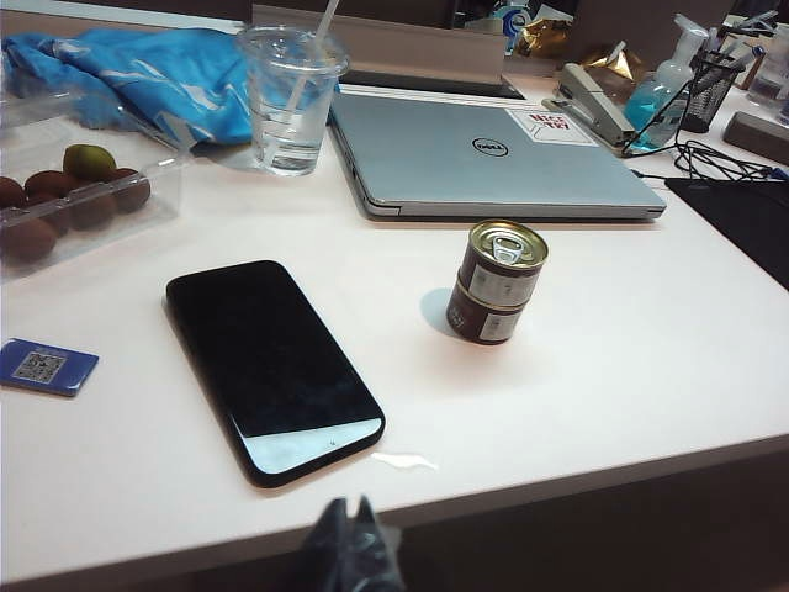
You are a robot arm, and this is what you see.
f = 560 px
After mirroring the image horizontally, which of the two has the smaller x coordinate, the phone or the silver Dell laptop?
the silver Dell laptop
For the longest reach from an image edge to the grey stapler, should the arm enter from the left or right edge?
left
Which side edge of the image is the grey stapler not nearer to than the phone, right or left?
left
